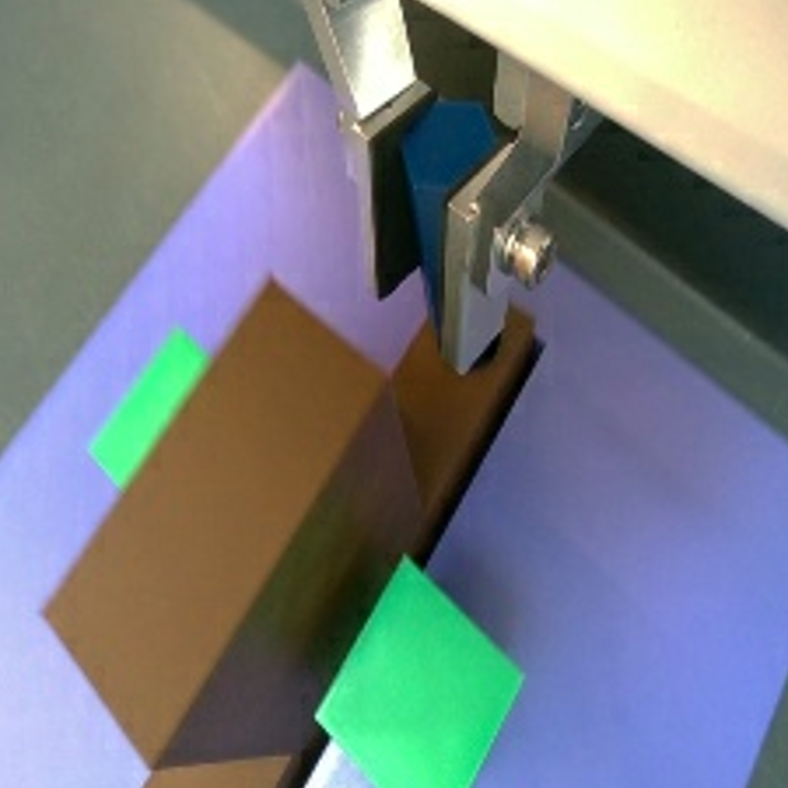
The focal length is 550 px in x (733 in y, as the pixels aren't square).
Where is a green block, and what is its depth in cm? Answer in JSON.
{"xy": [422, 702], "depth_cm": 10.7}
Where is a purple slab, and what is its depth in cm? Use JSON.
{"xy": [653, 558], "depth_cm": 16.5}
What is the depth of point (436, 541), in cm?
17.0
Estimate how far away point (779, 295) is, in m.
0.23
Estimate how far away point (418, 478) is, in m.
0.16
